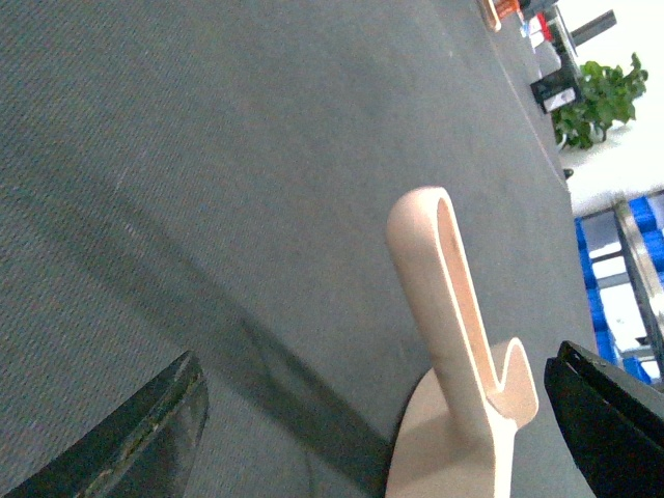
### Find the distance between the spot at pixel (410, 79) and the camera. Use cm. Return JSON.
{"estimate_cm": 47.0}

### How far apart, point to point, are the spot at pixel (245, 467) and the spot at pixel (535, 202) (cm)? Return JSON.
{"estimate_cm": 84.8}

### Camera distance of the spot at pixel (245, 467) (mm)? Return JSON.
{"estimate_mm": 173}

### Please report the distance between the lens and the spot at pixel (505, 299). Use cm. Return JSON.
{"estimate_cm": 51.5}

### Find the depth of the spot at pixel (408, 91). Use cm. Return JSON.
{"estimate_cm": 45.5}

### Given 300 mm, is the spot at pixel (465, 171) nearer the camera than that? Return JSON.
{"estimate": false}

